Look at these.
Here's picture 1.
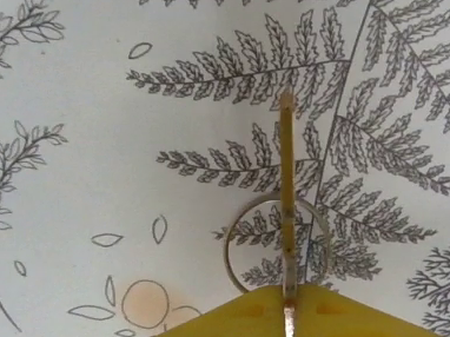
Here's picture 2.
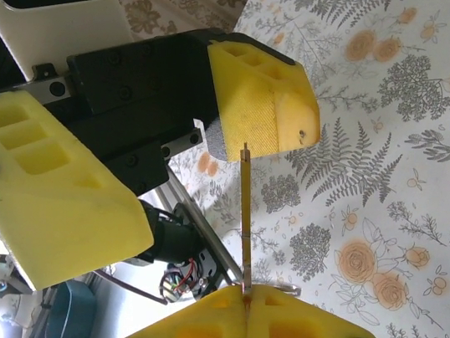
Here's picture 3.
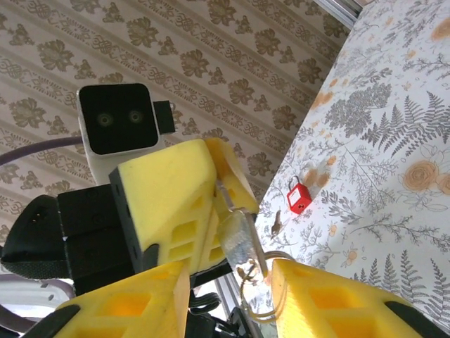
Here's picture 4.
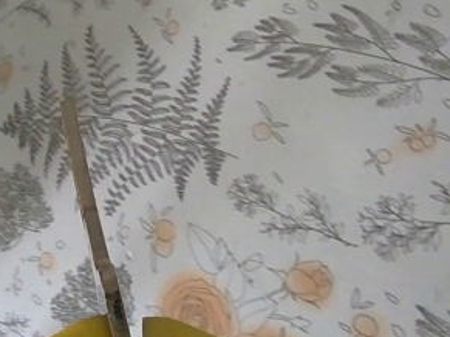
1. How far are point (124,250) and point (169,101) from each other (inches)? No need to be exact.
3
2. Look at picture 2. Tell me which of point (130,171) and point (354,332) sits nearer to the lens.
point (354,332)
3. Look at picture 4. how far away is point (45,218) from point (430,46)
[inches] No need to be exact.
8
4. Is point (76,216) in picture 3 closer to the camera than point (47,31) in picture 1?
no
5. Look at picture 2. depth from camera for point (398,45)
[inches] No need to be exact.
13
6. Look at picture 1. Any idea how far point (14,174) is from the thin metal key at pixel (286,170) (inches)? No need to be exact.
2
